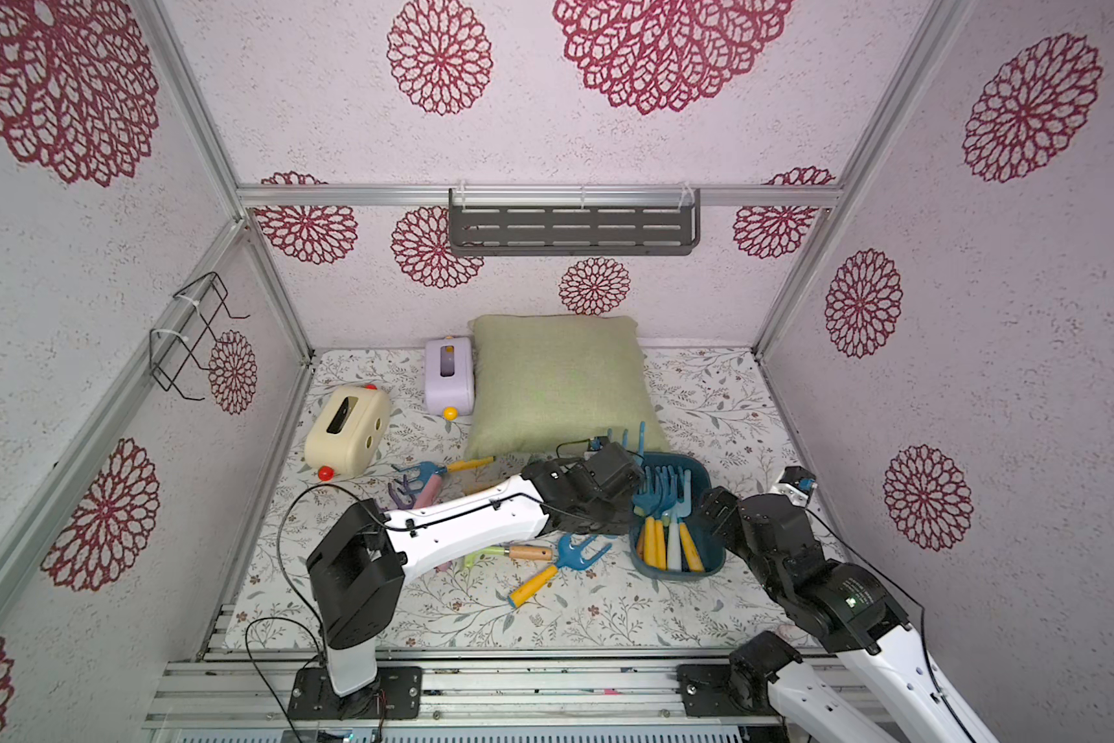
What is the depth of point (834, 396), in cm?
101.5
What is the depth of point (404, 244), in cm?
105.5
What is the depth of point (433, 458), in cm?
103.6
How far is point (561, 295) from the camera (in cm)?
117.6
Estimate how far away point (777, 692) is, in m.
0.625
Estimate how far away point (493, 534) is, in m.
0.526
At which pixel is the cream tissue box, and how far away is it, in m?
(348, 433), 0.959 m
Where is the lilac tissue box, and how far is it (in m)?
(449, 359), 1.085 m
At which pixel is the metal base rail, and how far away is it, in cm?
(607, 696), 76.2 cm
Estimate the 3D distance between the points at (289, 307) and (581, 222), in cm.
71.3
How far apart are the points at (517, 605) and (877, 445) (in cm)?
73.2
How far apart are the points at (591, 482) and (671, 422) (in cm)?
56.2
